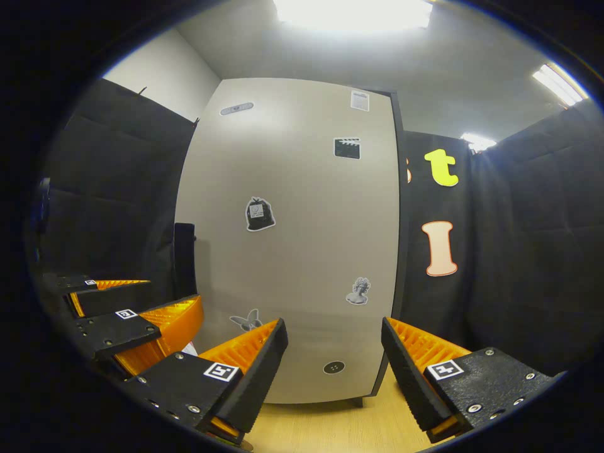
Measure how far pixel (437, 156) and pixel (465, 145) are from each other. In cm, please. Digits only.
29.4
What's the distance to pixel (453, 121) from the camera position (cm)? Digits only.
90.1
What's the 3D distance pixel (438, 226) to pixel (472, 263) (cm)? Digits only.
28.2
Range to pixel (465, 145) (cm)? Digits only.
84.4
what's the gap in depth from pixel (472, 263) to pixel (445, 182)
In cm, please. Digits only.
14.4
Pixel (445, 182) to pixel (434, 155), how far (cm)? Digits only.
20.1
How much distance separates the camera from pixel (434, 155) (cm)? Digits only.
87.4
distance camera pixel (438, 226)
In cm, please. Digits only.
77.3
